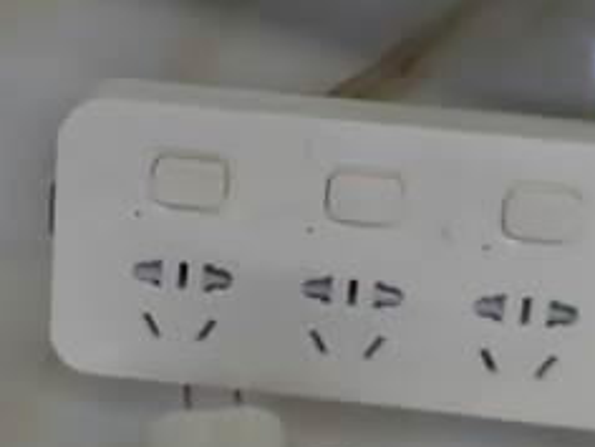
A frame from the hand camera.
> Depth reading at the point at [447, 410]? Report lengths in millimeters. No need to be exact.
Roughly 293 mm from the viewpoint.
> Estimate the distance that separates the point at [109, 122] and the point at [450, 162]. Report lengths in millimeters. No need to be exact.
They're about 81 mm apart.
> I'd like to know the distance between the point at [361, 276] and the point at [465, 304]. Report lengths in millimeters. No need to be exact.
About 26 mm, straight-line.
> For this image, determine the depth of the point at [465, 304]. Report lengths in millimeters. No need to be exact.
Approximately 283 mm.
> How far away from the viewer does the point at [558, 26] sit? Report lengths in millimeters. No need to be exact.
Roughly 289 mm.
